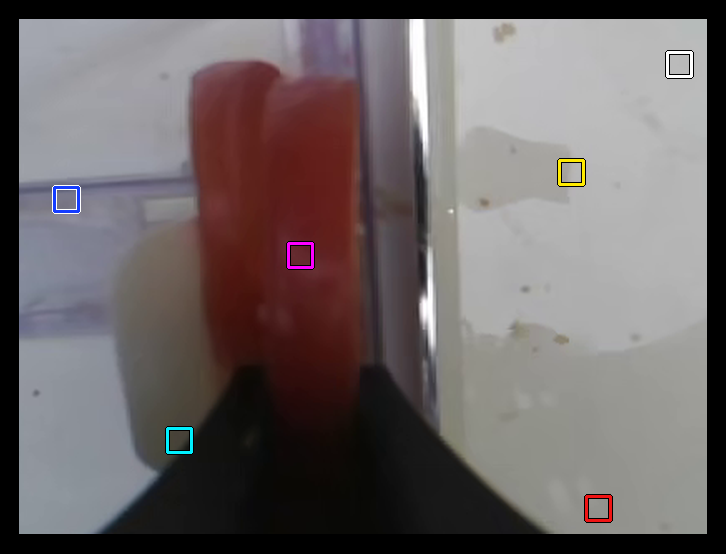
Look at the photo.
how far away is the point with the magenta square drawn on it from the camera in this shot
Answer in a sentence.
Along the camera's viewing axis, the point with the magenta square drawn on it is 103 mm out.

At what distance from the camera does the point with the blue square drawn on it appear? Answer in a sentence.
The distance between the lens and the point with the blue square drawn on it is 169 mm.

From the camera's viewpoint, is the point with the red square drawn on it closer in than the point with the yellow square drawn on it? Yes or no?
no

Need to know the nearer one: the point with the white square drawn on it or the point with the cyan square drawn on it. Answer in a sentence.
Weighing the point with the white square drawn on it against the point with the cyan square drawn on it for camera distance, the nearer is the point with the cyan square drawn on it.

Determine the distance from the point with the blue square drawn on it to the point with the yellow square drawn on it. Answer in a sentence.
In the real scene, the point with the blue square drawn on it and the point with the yellow square drawn on it are separated by 106 mm, point to point.

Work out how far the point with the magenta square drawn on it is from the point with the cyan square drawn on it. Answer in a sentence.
From the point with the magenta square drawn on it to the point with the cyan square drawn on it it is 38 mm.

